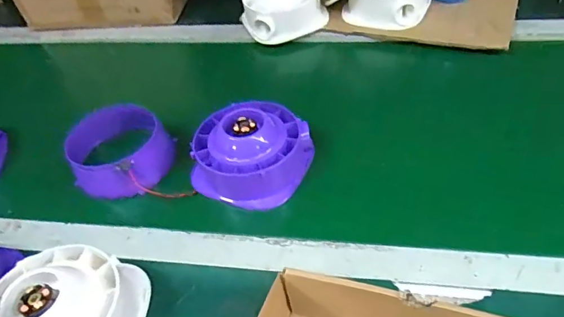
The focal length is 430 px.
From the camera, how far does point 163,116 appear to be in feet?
2.815

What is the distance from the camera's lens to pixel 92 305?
1.235ft

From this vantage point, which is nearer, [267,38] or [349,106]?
[267,38]

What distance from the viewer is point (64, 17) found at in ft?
2.630

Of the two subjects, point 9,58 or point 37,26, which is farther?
point 9,58

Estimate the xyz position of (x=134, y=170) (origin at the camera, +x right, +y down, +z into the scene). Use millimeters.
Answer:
(-172, 15, 518)

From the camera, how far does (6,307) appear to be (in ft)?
1.231

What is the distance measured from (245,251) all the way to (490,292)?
0.242 m

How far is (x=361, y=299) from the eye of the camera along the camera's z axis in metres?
0.366

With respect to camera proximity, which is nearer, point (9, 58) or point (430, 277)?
point (430, 277)

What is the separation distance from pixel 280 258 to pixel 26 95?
0.720m

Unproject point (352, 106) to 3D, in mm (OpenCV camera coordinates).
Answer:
(136, -100, 827)

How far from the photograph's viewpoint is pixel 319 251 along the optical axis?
1.423 ft

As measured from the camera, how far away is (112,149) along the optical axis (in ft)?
2.043

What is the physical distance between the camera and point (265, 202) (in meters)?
0.506

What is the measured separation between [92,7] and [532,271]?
76.4 cm

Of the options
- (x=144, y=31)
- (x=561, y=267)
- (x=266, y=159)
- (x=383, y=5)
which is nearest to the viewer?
(x=561, y=267)

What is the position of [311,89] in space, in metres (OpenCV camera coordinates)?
(0.057, -0.128, 0.818)

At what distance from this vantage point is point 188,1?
82.8 cm

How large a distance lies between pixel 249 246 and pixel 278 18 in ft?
1.341

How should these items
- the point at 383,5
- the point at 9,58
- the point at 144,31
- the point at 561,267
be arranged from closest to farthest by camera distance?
the point at 561,267 → the point at 383,5 → the point at 144,31 → the point at 9,58

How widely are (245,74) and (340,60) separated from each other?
17.4 cm

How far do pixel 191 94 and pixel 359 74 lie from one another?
31.7 cm
